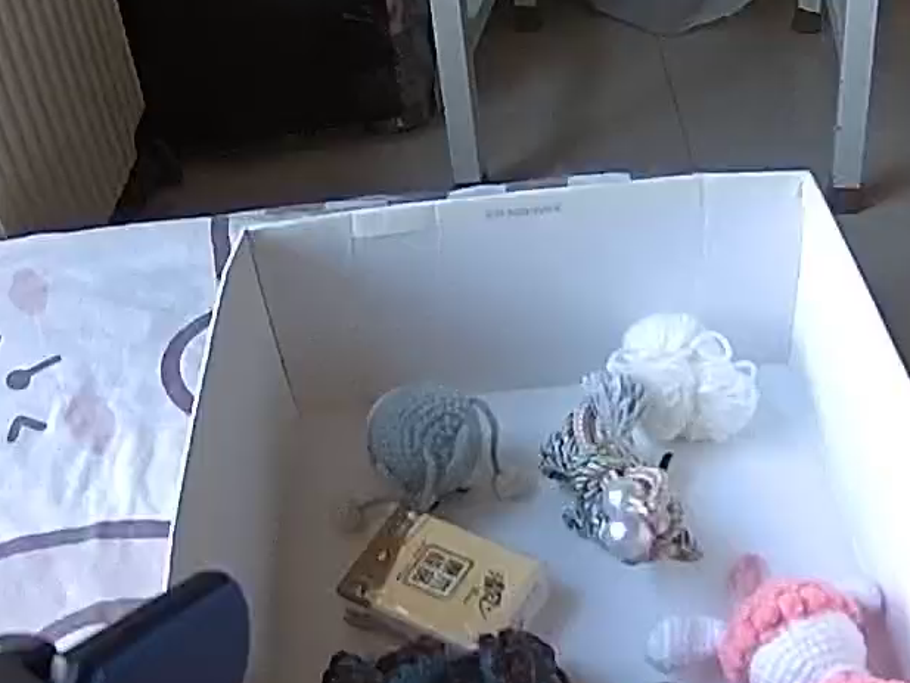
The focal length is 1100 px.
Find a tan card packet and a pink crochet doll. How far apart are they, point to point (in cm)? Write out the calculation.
Tan card packet: pixel (447, 586), depth ~ 43.6 cm
Pink crochet doll: pixel (823, 674), depth ~ 37.9 cm
Gap across the image ~ 14.6 cm
Depth gap = 43.6 - 37.9 = 5.7 cm
Distance = sqrt(gap across the image**2 + depth gap**2) = sqrt(14.6**2 + 5.7**2) = 15.7 cm
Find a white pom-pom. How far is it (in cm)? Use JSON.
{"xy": [683, 372], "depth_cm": 50.3}
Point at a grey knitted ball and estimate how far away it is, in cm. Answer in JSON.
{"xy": [425, 431], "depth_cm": 47.7}
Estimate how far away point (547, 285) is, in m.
0.524
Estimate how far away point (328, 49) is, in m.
1.020
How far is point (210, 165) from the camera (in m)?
1.059
